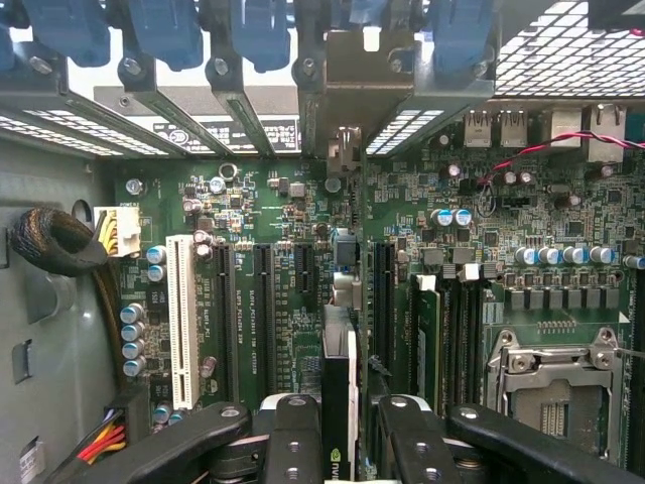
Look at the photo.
At what distance from the camera does the motherboard near 292,217 appear? Use a full sentence.
The distance between the lens and the motherboard near 292,217 is 20.4 cm.
If you measured from the camera, would the spot at pixel 611,152 or the spot at pixel 557,364 be closer? Use a full sentence.
Of the spot at pixel 611,152 and the spot at pixel 557,364, the lower depth value goes to the spot at pixel 611,152.
The spot at pixel 529,310 — depth? Use a full sentence.
The spot at pixel 529,310 has a depth from the camera of 21.2 cm.
I want to know how far the motherboard near 292,217 is from the spot at pixel 206,293. Use a full sentence.
The segment joining the motherboard near 292,217 and the spot at pixel 206,293 has a length of 5.9 cm.
distance from camera to the spot at pixel 402,104? Use a full sentence.
The spot at pixel 402,104 has a depth from the camera of 10.3 cm.
Camera-to-spot at pixel 206,95 range? Use a full sentence.
The range from the camera to the spot at pixel 206,95 is 19.9 cm.
